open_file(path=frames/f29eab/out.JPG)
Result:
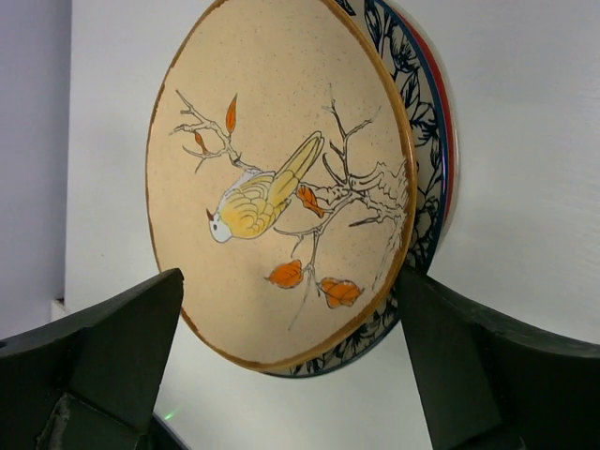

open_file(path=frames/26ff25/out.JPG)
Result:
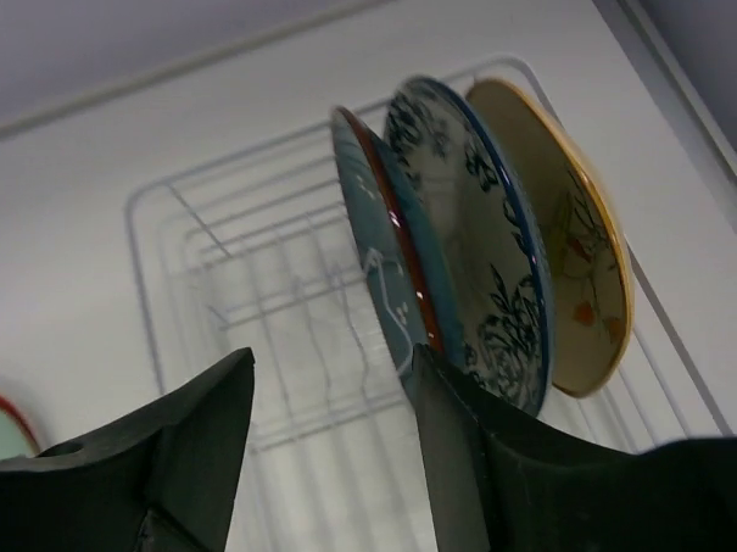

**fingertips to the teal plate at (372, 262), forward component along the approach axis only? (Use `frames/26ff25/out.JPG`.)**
6.7 in

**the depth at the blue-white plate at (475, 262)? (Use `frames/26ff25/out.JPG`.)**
11.0 in

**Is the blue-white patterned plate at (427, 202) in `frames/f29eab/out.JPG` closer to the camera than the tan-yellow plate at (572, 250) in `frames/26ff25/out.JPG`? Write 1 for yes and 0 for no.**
1

